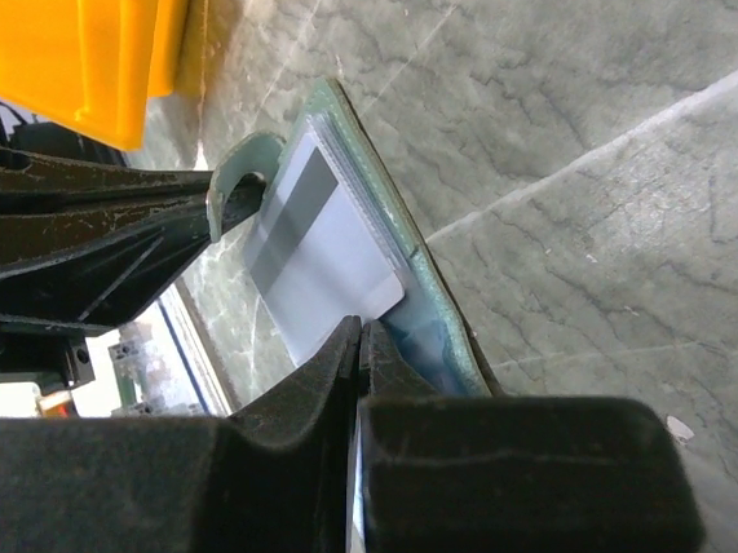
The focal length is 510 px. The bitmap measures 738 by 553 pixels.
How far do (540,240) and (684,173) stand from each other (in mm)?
30

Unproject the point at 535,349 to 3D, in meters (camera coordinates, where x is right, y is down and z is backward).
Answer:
(0.036, 0.016, -0.108)

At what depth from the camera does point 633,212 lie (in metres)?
0.08

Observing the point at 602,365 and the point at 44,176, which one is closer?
the point at 602,365

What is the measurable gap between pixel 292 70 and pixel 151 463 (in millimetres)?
148

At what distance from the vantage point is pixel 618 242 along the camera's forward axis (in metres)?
0.09

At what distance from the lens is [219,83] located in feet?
0.70

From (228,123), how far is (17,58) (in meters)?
0.11

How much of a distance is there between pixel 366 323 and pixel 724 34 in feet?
0.36

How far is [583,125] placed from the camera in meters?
0.09

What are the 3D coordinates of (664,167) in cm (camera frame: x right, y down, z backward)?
(4.5, -1.7, -7.6)

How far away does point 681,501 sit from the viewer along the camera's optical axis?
3.4 centimetres

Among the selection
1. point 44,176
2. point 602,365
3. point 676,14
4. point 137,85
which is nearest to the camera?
point 676,14

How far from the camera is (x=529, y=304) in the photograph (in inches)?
4.17

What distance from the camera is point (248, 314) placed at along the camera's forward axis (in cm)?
26.4

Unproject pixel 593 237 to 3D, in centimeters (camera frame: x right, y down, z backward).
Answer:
(4.0, -0.7, -8.9)

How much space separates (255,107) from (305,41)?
0.05m

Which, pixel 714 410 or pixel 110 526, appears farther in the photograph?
pixel 714 410

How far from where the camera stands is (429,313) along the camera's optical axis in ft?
0.43

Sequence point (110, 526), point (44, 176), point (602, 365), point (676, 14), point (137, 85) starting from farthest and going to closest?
point (137, 85)
point (44, 176)
point (602, 365)
point (676, 14)
point (110, 526)

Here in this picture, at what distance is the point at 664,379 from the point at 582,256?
25mm

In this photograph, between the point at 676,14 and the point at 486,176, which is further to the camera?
the point at 486,176

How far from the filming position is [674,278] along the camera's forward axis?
0.260 ft
